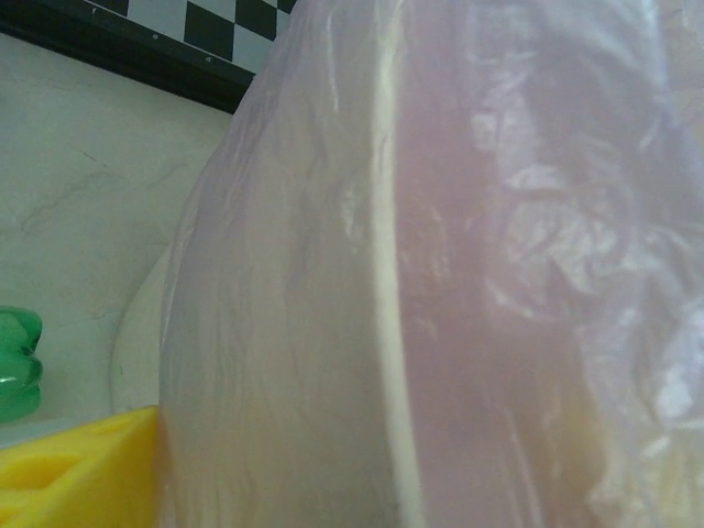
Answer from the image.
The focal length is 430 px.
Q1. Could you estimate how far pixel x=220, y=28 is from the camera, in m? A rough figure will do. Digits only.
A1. 0.35

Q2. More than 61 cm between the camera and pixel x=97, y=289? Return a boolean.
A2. False

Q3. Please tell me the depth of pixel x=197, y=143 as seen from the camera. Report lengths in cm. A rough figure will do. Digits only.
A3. 36

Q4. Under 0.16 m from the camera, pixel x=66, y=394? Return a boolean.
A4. False

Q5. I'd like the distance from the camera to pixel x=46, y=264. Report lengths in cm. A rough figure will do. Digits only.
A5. 27

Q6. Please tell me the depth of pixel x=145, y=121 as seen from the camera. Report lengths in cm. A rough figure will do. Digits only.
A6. 34

